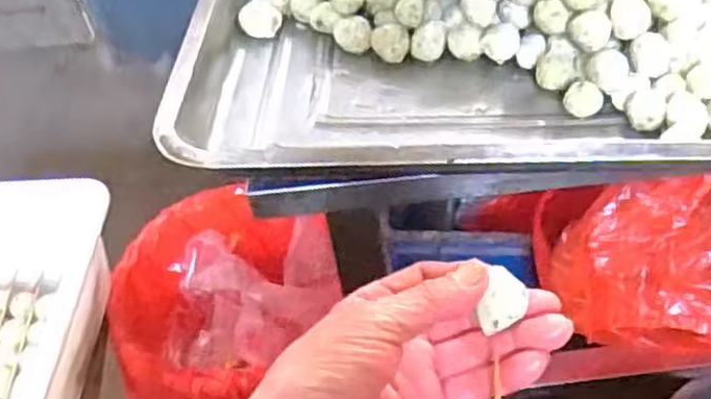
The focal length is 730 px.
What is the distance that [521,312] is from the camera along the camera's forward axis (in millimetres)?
334

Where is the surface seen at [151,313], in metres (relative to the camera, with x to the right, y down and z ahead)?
(-0.199, 0.115, 0.783)

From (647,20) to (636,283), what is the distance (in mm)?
281

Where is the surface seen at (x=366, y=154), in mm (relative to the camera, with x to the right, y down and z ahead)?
(8, -25, 414)

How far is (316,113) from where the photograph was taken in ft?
1.642

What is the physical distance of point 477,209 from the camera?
3.039 feet

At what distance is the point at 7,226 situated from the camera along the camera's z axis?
74.7 centimetres

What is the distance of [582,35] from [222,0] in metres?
0.255

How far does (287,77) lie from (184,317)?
37.2 centimetres

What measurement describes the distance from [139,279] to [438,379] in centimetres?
49.9

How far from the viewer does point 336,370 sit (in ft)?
0.994

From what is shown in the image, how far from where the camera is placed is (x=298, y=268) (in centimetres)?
80.7

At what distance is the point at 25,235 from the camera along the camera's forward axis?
749 mm

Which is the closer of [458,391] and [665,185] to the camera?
[458,391]

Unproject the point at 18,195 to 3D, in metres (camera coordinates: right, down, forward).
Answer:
(-0.303, -0.003, 0.737)

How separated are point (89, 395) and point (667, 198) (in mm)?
527

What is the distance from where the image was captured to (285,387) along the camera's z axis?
12.04 inches

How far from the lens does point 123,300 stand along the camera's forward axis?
75.7cm

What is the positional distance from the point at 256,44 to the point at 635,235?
1.113 feet
